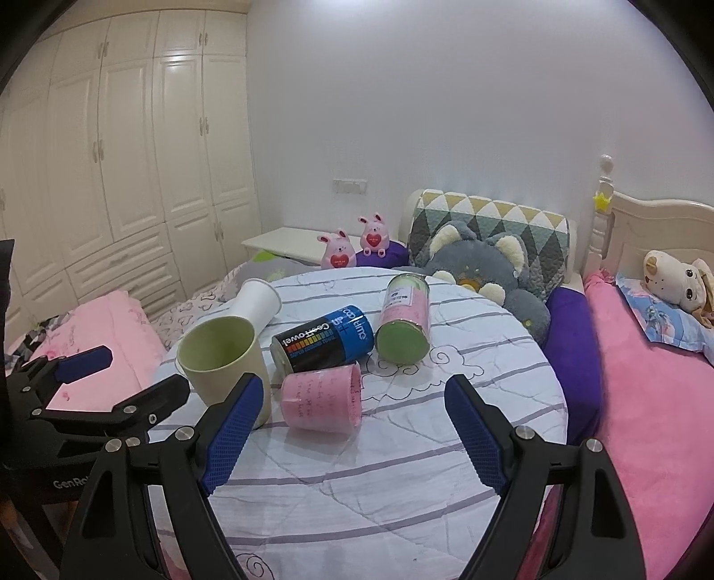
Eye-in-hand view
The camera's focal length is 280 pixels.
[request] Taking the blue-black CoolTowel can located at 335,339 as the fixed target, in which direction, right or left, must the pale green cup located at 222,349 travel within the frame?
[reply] Right
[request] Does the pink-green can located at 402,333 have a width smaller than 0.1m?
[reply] Yes
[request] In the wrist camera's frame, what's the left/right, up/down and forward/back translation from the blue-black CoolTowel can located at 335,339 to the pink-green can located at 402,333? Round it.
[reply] Right by 0.07m, up by 0.01m, forward by 0.00m
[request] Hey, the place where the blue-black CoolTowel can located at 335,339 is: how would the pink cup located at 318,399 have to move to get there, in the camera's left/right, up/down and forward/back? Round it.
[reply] Right by 0.01m, up by 0.04m, forward by 0.07m
